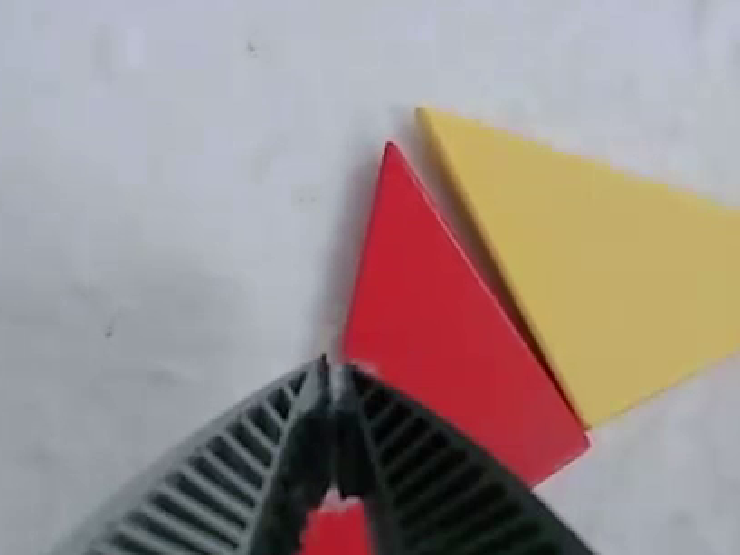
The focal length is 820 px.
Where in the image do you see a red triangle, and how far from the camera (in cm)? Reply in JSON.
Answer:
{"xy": [433, 326], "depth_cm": 15.0}

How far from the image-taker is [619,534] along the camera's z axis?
15.7 centimetres

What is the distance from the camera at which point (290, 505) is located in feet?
0.338

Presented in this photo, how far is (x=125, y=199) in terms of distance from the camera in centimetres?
15.8

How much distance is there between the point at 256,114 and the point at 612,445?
0.094m

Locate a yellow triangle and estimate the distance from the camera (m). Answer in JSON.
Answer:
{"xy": [623, 259], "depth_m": 0.150}

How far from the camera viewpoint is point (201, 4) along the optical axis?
16.0cm

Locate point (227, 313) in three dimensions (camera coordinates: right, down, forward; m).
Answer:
(-0.027, 0.007, 0.157)

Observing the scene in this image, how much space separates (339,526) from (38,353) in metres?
0.065

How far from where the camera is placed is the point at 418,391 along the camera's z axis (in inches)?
5.87

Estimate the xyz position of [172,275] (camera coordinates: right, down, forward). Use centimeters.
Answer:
(-3.8, 0.0, 15.7)

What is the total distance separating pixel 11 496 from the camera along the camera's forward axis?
154mm

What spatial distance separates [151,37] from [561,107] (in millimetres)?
82

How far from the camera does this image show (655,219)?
15.0 centimetres

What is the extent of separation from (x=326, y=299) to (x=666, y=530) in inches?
3.08

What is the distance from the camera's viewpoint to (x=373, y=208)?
155 millimetres
